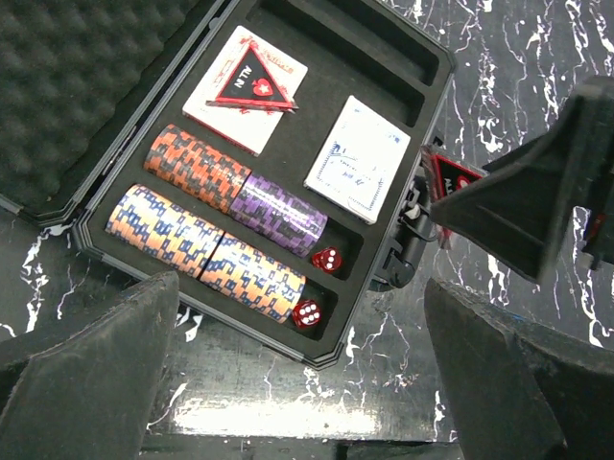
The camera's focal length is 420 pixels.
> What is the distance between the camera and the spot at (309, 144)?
about 337 mm
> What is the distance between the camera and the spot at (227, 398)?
about 329 mm
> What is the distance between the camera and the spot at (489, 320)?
about 98 mm
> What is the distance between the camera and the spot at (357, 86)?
about 391 mm
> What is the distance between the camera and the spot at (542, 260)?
about 205 mm
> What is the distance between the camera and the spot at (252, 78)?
about 321 mm
